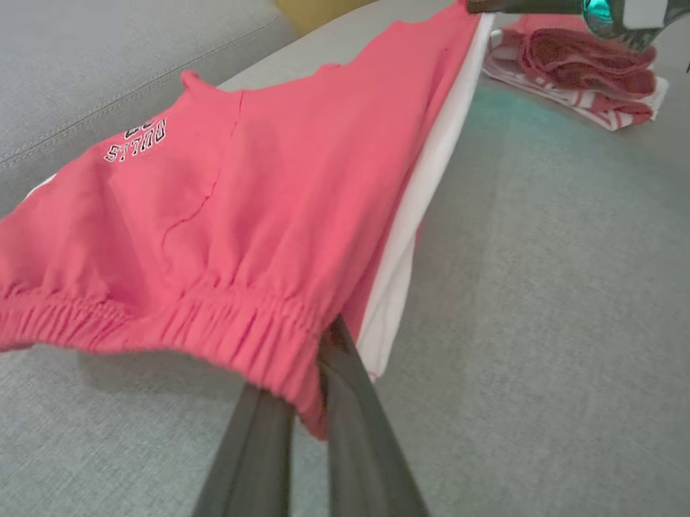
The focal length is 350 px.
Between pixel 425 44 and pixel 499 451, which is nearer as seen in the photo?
pixel 499 451

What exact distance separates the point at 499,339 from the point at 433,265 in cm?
5.0

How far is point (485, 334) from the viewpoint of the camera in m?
0.181

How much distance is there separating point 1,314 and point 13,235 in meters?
0.045

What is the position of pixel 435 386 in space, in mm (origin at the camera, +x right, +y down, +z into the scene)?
(41, 59, 162)

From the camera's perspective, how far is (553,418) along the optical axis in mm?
163

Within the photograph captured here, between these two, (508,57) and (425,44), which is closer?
(425,44)

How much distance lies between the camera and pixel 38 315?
0.367 feet

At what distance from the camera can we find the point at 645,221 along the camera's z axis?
0.836 ft

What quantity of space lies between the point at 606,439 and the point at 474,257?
10.4 cm

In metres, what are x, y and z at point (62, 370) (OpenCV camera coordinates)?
(-0.132, 0.053, 0.146)

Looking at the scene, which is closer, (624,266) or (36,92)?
(624,266)

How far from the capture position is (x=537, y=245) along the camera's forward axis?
22.1 centimetres

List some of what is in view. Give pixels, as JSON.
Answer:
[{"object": "gathered waistband", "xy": [229, 327]}]

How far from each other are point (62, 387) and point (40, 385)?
1.1 cm

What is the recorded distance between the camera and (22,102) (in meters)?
0.326

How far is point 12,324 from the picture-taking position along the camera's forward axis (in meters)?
0.114

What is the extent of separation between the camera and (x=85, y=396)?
0.140 m
